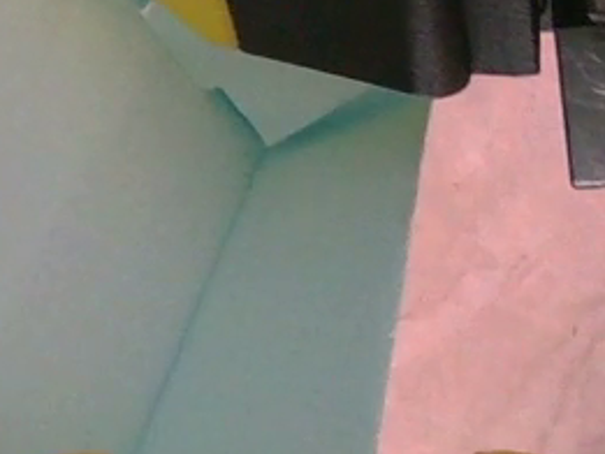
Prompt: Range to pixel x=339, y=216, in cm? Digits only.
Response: 16.2

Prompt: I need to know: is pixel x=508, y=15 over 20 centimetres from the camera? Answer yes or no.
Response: No

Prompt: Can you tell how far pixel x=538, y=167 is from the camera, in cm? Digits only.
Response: 32.5

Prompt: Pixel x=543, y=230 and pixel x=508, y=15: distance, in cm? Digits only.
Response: 21.1

